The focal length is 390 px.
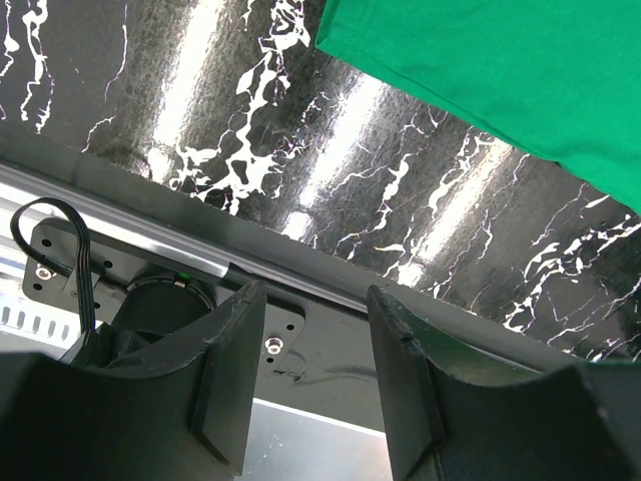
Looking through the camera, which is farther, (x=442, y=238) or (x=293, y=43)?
(x=442, y=238)

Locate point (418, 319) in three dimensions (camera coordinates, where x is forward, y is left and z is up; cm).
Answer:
(10.8, -2.7, -2.1)

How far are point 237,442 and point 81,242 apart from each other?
218mm

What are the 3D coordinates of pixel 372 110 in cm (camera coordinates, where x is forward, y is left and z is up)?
(24.1, -3.1, 8.3)

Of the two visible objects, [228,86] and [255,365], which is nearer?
[255,365]

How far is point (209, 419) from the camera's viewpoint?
7.8 cm

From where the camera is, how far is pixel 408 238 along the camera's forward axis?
289 millimetres

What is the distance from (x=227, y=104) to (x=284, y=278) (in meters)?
0.134

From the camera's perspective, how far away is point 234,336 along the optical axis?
98 millimetres

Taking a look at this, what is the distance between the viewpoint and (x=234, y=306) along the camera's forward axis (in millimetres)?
115

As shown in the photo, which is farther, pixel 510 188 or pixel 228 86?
pixel 510 188

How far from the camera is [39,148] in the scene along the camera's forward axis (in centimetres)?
24.2

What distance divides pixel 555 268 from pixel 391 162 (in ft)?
0.554

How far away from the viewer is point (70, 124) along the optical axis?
0.766 feet

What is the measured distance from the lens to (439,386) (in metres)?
0.066

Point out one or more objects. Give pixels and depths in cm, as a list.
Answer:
- shirt [501, 59]: 22.8 cm

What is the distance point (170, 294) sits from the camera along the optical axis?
259 millimetres

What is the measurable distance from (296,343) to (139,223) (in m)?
0.155
